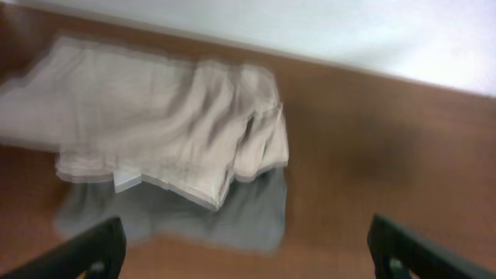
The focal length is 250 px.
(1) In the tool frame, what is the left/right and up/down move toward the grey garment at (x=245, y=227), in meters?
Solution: 0.004m left, 0.169m down.
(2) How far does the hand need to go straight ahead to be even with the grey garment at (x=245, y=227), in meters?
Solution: 0.168m forward.
